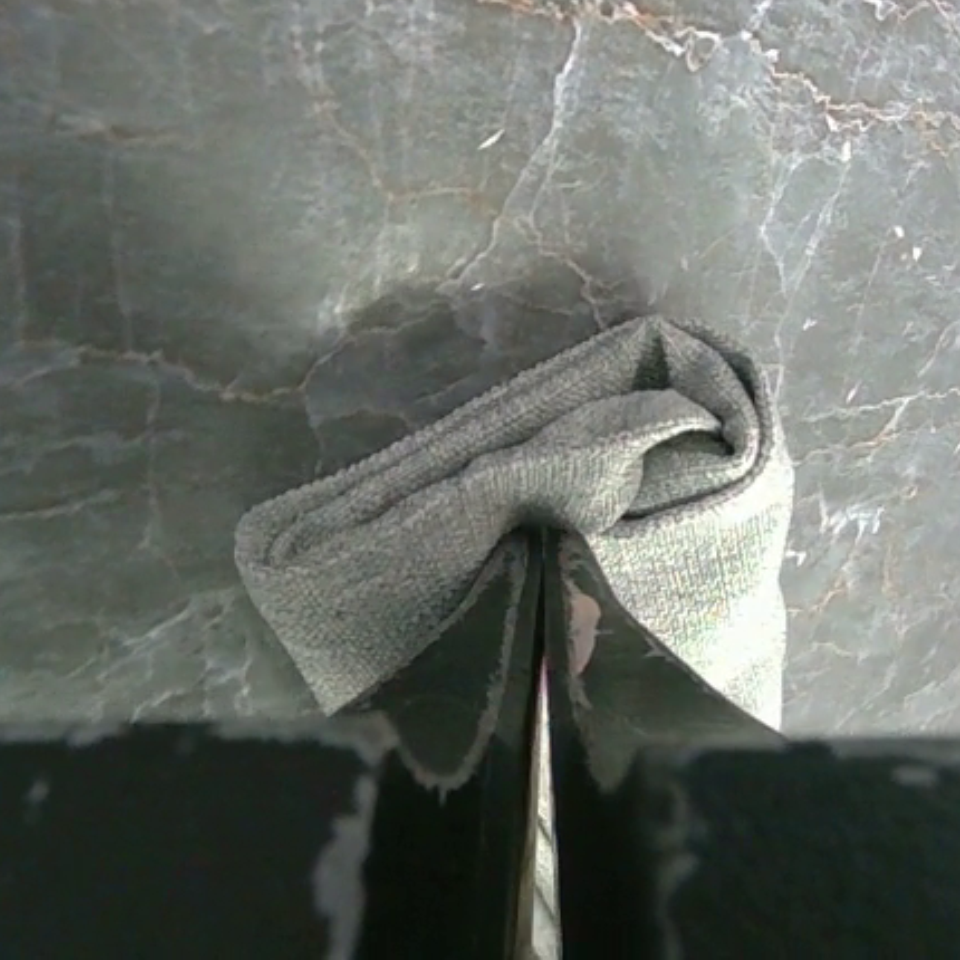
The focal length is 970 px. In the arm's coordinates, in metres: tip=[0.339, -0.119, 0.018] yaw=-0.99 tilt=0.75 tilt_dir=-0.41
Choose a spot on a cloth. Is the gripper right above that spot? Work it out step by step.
Cloth: at (619, 447)
Spot straight below the gripper: (500, 517)
Gap right in the image ≈ 0.008 m
Gap up in the image ≈ 0.018 m
Image right, in the arm's axes = (cos(yaw), sin(yaw)) = (cos(-0.99), sin(-0.99)) = (0.549, -0.836)
Image up, in the arm's axes = (-sin(yaw), cos(yaw)) = (0.836, 0.549)
Move = gap right × image right + gap up × image up = 0.008 × (0.549, -0.836) + 0.018 × (0.836, 0.549) = (0.019, 0.003) m
Goal = tip + move = (0.339, -0.119) + (0.019, 0.003) = (0.358, -0.116) m
Distance to move = √(0.019² + 0.003²) = 0.019 m
Lined up (within 0.02 m)? 0.019 < 0.02, so yes
